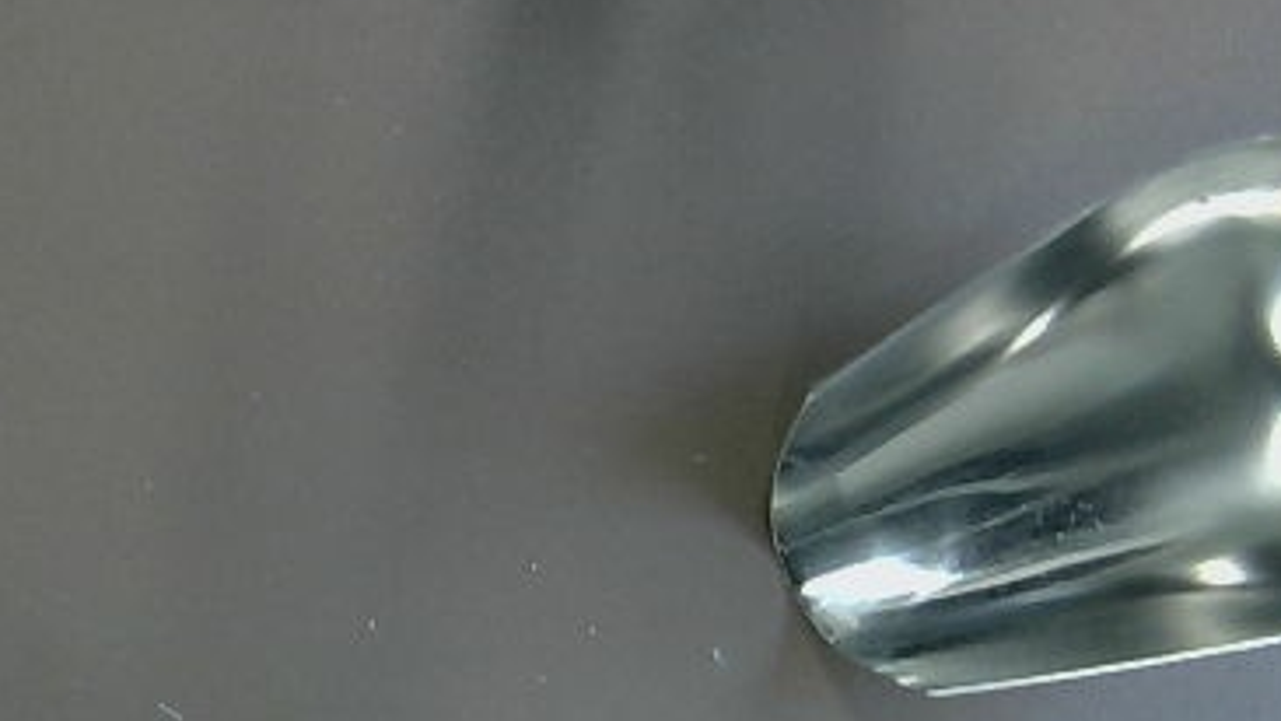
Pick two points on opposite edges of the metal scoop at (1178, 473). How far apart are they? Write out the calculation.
Physical size ≈ 9.5 cm
Edge pixels: (1128, 193), (1211, 651)
Apparent size = sqrt((1211 - 1128)^2 + (651 - 193)^2) = 465 px
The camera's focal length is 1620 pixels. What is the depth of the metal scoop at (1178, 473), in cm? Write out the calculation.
Depth = focal length * physical size / apparent size = 1620 * 9.5 / 465 = 33.1 cm
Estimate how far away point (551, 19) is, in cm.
36.6
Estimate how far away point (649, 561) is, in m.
0.352
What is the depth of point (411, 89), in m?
0.363
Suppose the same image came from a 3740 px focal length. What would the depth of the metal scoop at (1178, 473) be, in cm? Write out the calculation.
Depth = focal length * physical size / apparent size = 3740 * 9.5 / 465 = 76.4 cm
